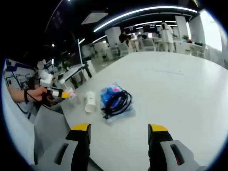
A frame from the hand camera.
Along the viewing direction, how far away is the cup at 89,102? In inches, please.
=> 11.6 in
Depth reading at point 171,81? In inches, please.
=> 12.4 in
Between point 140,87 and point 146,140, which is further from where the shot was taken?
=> point 140,87
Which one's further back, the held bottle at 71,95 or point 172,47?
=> point 172,47
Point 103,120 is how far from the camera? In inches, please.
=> 10.6 in
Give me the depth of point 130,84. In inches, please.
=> 16.0 in
